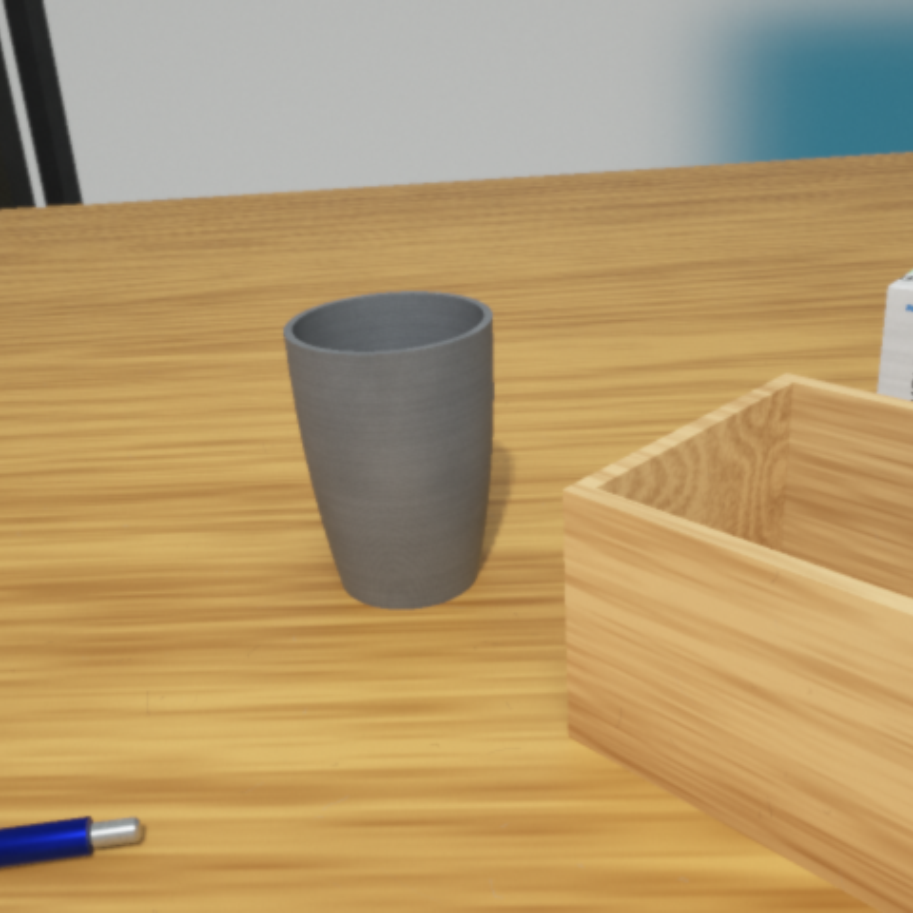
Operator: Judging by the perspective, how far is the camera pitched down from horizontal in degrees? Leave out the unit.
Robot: 24
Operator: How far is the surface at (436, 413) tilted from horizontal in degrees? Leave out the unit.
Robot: 88
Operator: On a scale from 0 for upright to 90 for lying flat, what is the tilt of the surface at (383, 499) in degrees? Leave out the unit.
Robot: 6
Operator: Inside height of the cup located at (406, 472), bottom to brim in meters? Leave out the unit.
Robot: 0.080
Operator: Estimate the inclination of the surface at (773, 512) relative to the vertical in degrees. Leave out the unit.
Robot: 0
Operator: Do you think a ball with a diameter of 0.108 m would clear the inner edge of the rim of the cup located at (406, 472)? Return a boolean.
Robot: false
